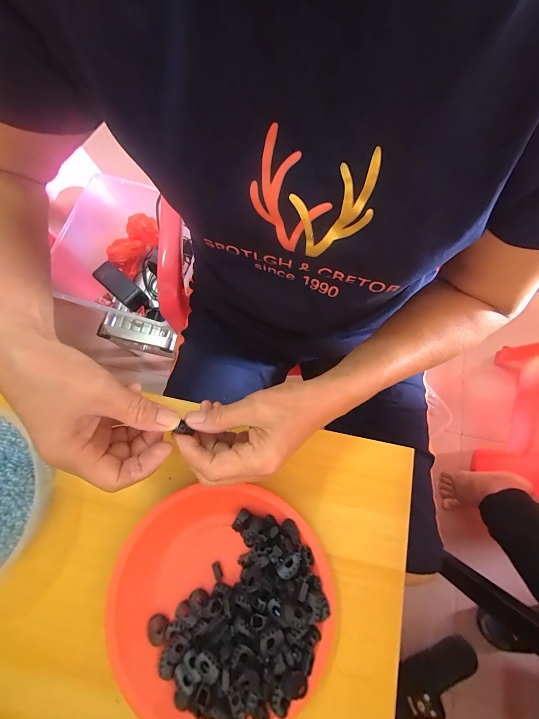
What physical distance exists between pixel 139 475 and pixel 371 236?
0.784 feet

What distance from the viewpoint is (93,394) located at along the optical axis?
19.2 centimetres

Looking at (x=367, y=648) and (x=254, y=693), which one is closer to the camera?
(x=254, y=693)

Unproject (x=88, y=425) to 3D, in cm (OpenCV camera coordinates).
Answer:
(-12.5, 4.6, 20.1)

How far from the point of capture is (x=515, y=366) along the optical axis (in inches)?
30.65

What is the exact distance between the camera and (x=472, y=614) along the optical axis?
2.320ft

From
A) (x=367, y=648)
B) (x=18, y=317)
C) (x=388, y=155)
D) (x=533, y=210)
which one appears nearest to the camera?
(x=388, y=155)

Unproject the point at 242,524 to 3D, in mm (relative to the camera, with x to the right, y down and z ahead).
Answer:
(-25, 157, 274)

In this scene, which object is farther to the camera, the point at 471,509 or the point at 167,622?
the point at 471,509

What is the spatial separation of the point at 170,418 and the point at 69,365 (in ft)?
0.254

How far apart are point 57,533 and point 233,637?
19.9cm

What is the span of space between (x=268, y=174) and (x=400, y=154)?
78 millimetres

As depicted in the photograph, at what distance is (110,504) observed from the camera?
31.6cm

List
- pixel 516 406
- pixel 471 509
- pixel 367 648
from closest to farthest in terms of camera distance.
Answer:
pixel 367 648 < pixel 471 509 < pixel 516 406

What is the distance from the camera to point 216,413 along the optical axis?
0.241 meters

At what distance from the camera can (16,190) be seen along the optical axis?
243mm

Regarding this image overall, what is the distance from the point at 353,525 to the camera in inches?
11.30

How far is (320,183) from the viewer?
184mm

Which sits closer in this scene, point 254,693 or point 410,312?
point 254,693

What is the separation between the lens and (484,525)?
1.995 ft

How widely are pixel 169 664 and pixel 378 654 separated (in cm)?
18.7

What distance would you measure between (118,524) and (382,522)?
0.278m

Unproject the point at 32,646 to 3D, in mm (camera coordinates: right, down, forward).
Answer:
(-227, 275, 277)
